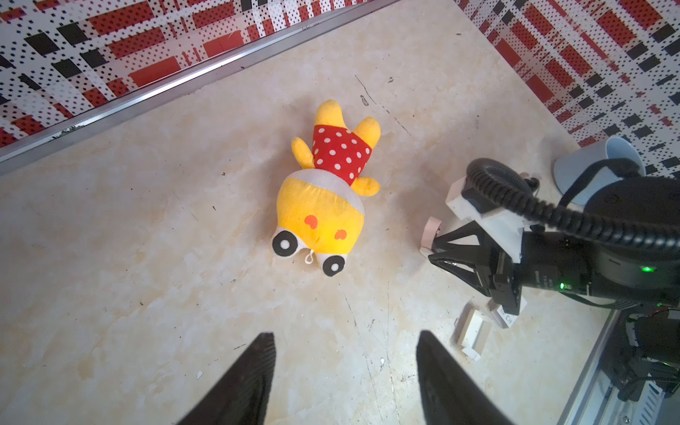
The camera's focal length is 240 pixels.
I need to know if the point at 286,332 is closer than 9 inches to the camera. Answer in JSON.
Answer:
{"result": false}
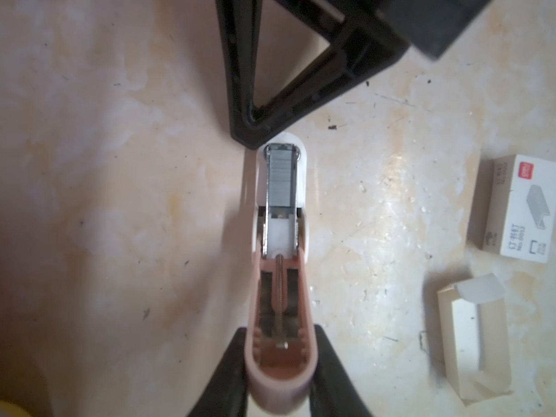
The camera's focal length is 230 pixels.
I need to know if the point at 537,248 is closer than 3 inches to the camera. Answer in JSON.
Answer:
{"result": false}
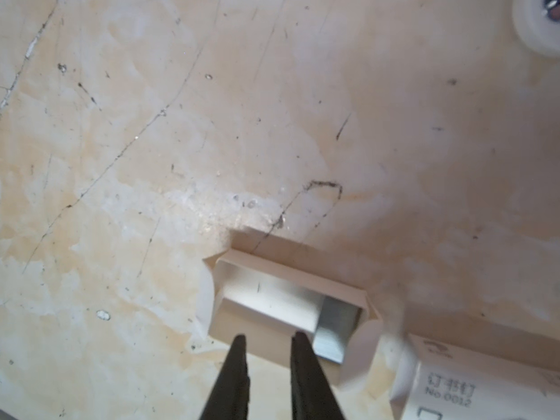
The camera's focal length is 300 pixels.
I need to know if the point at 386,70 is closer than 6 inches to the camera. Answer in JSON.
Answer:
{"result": true}
